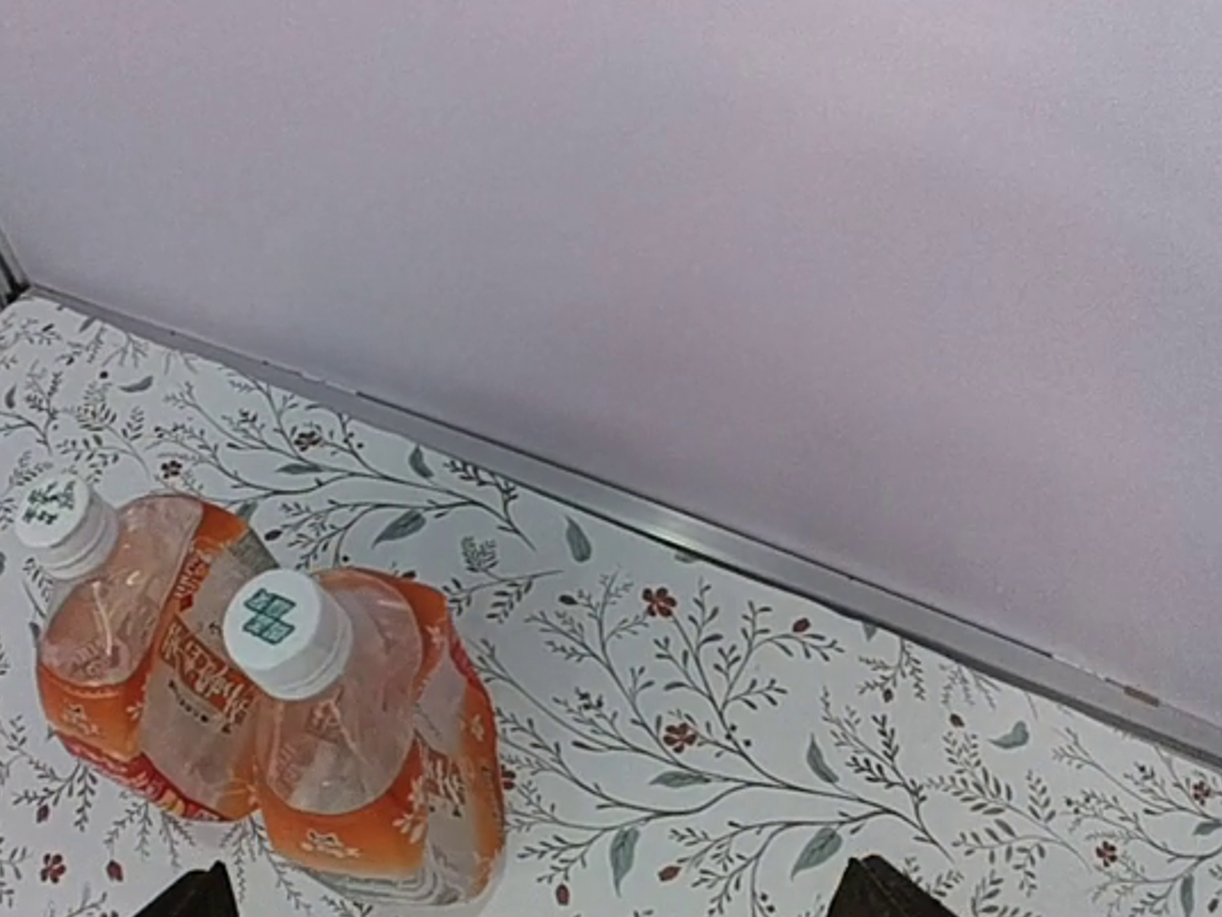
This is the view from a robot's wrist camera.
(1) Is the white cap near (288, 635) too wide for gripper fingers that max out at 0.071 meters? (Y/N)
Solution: N
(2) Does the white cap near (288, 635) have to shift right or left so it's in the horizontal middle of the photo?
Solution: right
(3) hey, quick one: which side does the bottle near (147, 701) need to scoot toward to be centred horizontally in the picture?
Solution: right
